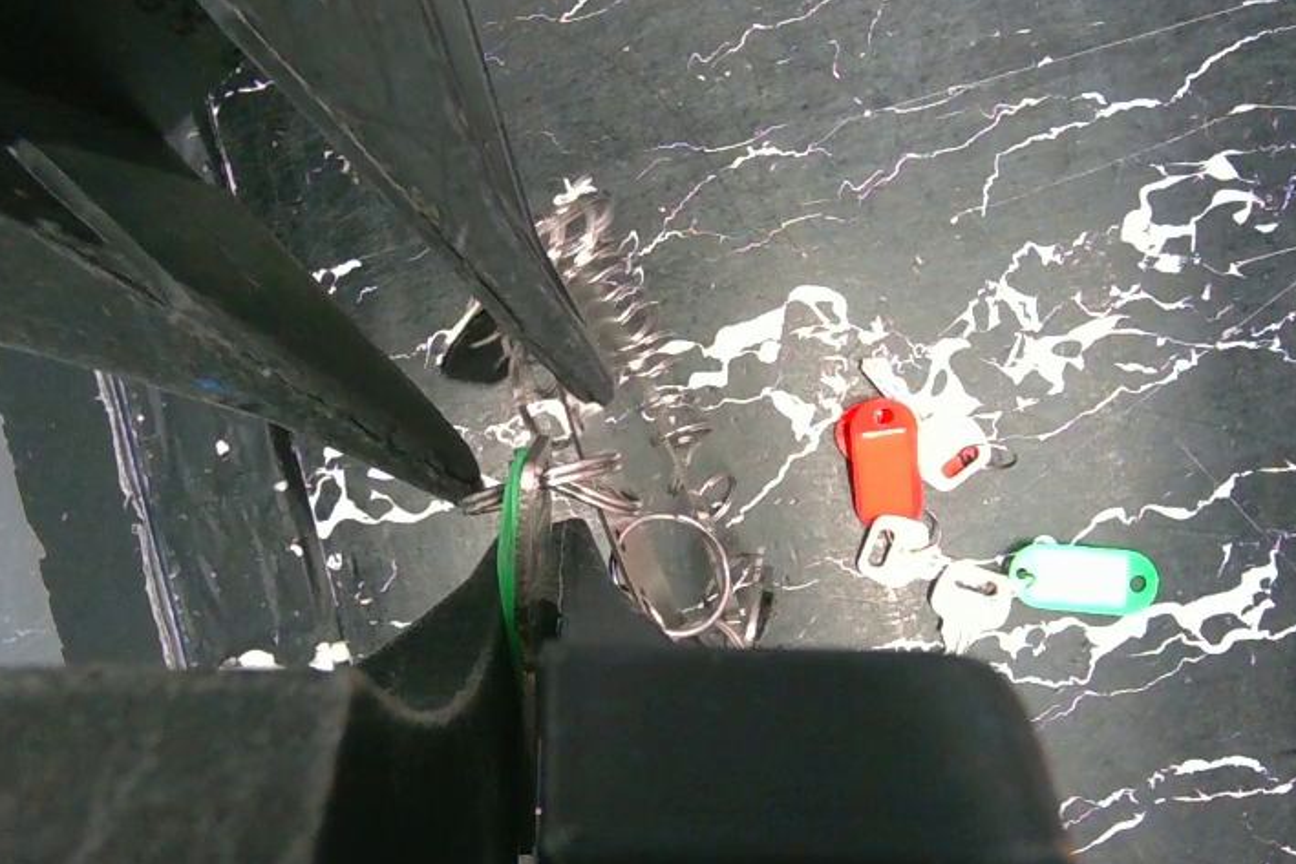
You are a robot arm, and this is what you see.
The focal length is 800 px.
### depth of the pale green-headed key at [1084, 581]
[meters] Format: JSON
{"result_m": 0.265}

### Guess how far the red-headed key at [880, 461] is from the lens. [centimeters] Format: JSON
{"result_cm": 27.0}

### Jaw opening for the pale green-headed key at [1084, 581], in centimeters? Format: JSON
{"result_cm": 2.3}

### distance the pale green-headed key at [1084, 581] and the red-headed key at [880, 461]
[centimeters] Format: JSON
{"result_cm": 7.9}

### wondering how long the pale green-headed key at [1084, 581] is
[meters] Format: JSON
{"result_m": 0.050}

